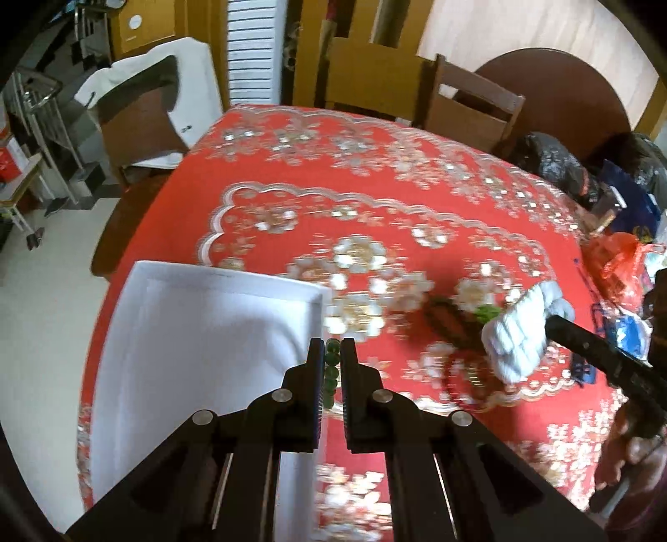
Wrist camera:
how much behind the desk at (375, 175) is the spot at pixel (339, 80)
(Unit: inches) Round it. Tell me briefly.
Relative to the desk at (375, 175), the spot at pixel (339, 80) is further back by 13 inches.
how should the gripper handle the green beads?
Pinch lightly, lift slowly, avoid snagging.
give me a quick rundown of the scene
A table with a red, gold-flowered cloth holds an open white box on the left, with green beads by the gripper tips. A pale twisted bundle and some cluttered bags are on the right, where a hand holds a black handle. Wooden chairs stand around the table, and there's a pale floor to the left.
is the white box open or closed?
The white box is open at the top.
